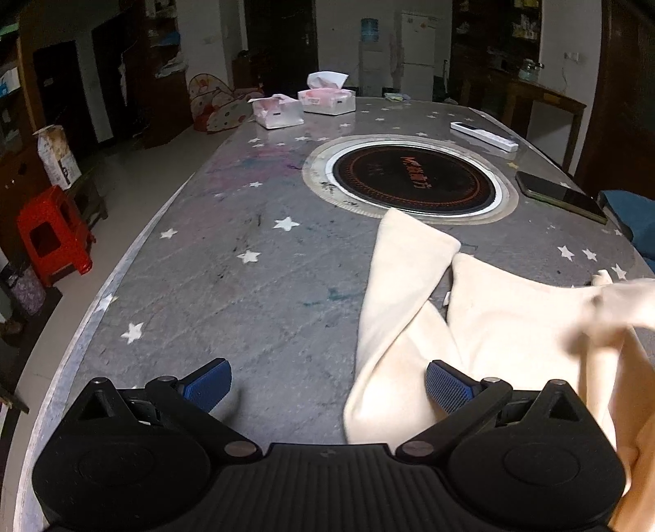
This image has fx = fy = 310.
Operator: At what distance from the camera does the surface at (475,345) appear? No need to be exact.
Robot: I'd estimate 19 cm.
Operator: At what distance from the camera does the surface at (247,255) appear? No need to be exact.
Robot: I'd estimate 28 cm.
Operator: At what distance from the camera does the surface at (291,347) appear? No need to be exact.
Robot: I'd estimate 21 cm.
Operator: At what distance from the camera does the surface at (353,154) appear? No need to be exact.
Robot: I'd estimate 46 cm.
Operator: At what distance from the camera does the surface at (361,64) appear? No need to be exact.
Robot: I'd estimate 364 cm.
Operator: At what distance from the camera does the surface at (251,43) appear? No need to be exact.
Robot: I'd estimate 335 cm.
